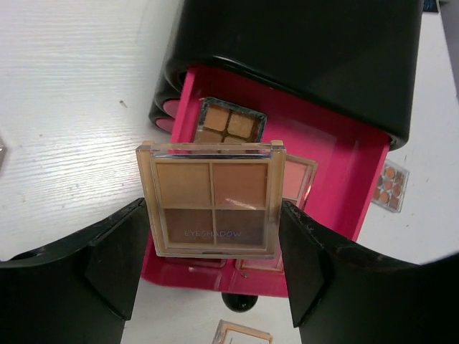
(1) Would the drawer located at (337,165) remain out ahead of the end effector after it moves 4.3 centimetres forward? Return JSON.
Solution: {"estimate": true}
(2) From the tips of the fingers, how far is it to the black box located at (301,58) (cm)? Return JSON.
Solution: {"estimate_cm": 10.9}
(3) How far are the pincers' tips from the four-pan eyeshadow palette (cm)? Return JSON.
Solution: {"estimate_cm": 1.7}
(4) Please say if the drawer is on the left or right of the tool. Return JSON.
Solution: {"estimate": "right"}
